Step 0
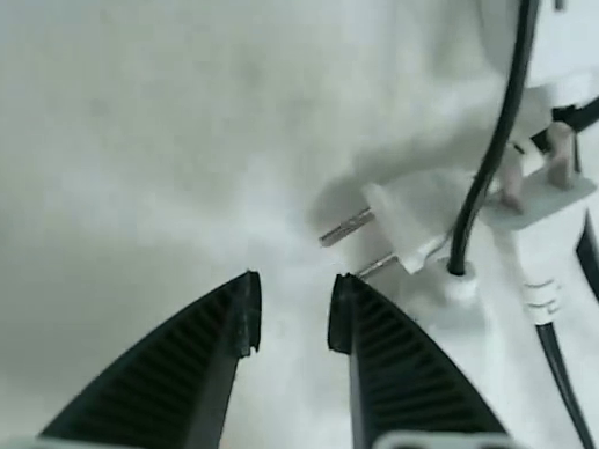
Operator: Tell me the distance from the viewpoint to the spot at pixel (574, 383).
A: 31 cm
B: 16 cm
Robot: B: 16 cm
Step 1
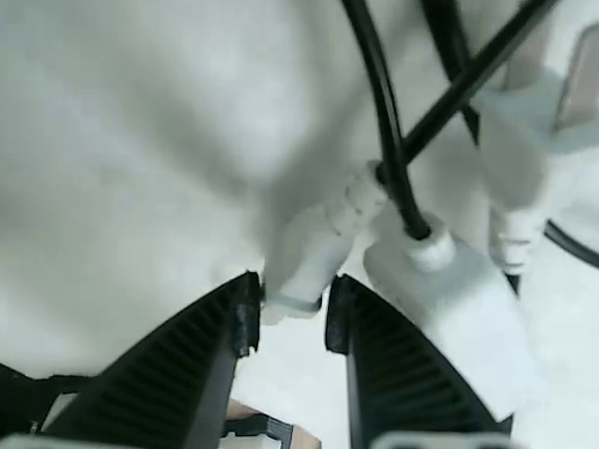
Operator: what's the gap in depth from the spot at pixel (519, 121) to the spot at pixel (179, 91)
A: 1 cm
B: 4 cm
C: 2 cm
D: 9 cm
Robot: C: 2 cm
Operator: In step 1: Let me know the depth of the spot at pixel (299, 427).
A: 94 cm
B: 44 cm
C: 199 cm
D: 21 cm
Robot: D: 21 cm
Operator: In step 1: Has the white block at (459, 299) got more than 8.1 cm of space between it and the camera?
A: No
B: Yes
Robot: B: Yes
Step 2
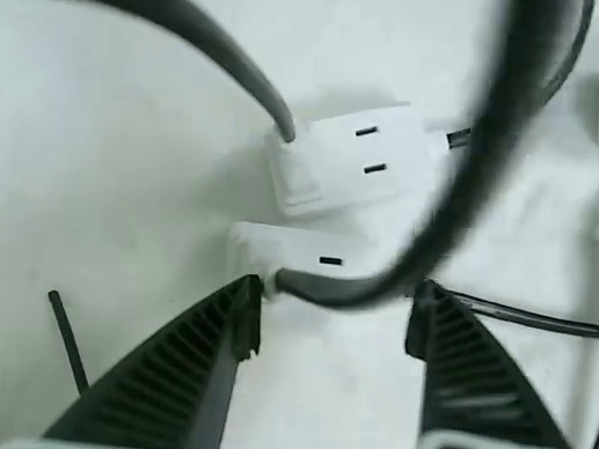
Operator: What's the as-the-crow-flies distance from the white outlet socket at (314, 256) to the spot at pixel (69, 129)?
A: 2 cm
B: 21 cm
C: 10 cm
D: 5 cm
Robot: C: 10 cm
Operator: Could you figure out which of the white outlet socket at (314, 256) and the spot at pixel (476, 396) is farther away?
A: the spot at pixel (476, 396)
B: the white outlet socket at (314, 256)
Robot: B: the white outlet socket at (314, 256)
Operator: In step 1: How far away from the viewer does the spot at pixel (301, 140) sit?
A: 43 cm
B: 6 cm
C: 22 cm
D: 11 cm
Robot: D: 11 cm
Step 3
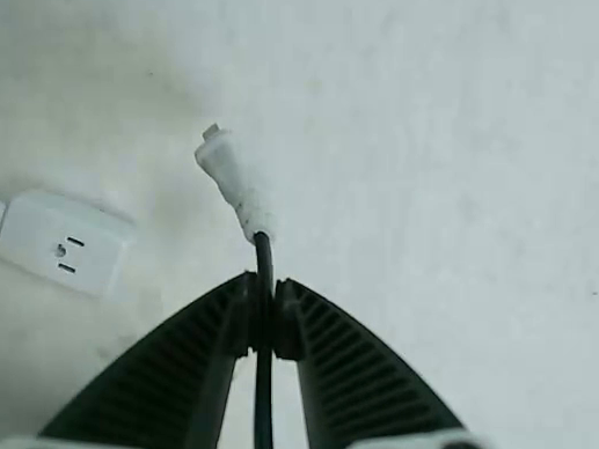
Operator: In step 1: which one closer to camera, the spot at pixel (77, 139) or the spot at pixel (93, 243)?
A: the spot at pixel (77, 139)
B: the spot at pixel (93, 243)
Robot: A: the spot at pixel (77, 139)
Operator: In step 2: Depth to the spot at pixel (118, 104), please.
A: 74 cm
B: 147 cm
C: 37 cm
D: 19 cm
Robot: D: 19 cm
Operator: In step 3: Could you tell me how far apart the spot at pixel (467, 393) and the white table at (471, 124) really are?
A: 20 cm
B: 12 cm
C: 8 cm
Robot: B: 12 cm
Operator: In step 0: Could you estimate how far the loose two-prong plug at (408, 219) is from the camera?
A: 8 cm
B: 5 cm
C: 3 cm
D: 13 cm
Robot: D: 13 cm
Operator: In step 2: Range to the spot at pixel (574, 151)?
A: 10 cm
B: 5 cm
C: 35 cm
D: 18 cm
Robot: D: 18 cm
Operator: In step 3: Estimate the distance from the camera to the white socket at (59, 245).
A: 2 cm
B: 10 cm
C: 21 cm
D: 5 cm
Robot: C: 21 cm
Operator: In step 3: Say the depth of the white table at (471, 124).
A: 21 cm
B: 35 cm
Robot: A: 21 cm
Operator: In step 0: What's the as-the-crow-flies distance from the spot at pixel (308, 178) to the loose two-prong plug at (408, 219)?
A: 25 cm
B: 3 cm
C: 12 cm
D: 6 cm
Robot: B: 3 cm
